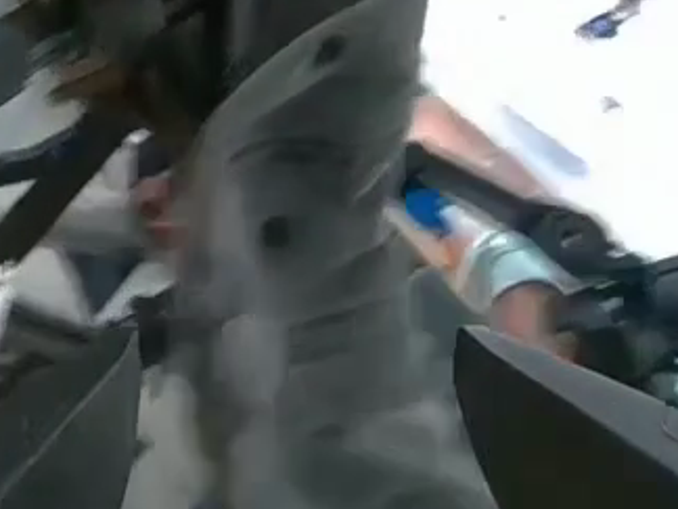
<question>Estimate how far from the lens the spot at pixel (582, 258) is.
1) 2456 mm
2) 650 mm
3) 335 mm
4) 1264 mm</question>
<answer>2) 650 mm</answer>
<question>What is the depth value of the spot at pixel (526, 296)?
1) 1270 mm
2) 716 mm</question>
<answer>2) 716 mm</answer>
<question>am i right that the spot at pixel (34, 172) is further from camera than the spot at pixel (484, 407)
1) No
2) Yes</question>
<answer>2) Yes</answer>
<question>what depth is the spot at pixel (526, 319) at
1) 324 mm
2) 1042 mm
3) 478 mm
4) 706 mm</question>
<answer>4) 706 mm</answer>
<question>what's the real distance the spot at pixel (53, 497) to the spot at pixel (484, 407)
1) 38 mm
2) 24 mm
3) 16 mm
4) 59 mm</question>
<answer>4) 59 mm</answer>
<question>Which lies at the greater depth: the spot at pixel (53, 497) or the spot at pixel (559, 241)?
1) the spot at pixel (559, 241)
2) the spot at pixel (53, 497)</question>
<answer>1) the spot at pixel (559, 241)</answer>
<question>Quick check: how far is the spot at pixel (582, 258) from the spot at pixel (526, 319)?
1) 89 mm
2) 269 mm
3) 155 mm
4) 51 mm</question>
<answer>1) 89 mm</answer>
